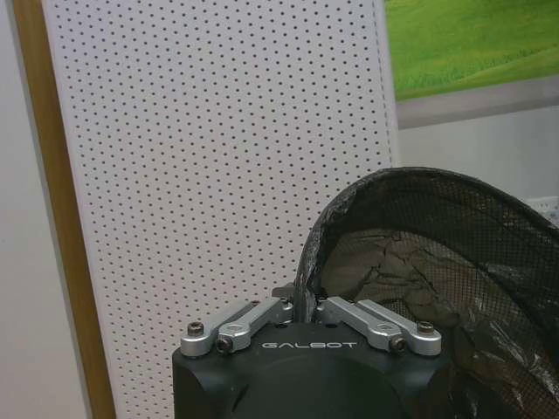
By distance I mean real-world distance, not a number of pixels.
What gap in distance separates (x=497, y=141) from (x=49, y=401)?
1247 mm

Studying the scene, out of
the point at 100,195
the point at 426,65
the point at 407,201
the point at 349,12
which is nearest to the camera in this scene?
the point at 407,201

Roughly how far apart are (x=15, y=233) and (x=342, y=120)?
0.605 metres

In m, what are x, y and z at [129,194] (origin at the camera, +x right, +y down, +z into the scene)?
(-0.246, -0.035, 0.559)

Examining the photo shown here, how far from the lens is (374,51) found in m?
0.514

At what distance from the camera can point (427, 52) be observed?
97.8 centimetres

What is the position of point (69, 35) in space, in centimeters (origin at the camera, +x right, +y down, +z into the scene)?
(-33.6, -28.8, 54.3)

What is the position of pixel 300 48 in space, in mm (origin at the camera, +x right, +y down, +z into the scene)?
(31, -254, 520)

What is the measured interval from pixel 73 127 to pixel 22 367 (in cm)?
45.9

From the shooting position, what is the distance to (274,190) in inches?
21.31

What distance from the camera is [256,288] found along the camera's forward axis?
1.830ft

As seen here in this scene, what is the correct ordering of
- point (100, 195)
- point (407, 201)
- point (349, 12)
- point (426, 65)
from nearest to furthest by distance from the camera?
point (407, 201) → point (349, 12) → point (100, 195) → point (426, 65)

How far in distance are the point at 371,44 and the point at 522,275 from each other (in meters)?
0.403

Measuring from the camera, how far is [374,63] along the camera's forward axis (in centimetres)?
51.6

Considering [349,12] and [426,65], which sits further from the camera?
[426,65]

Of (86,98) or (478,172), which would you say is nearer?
(86,98)

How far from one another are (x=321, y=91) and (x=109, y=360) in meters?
0.573

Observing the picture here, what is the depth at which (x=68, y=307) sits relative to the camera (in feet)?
2.042

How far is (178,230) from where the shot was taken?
558 millimetres

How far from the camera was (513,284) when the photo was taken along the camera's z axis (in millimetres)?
253

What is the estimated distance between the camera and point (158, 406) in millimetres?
589

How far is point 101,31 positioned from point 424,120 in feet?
2.753
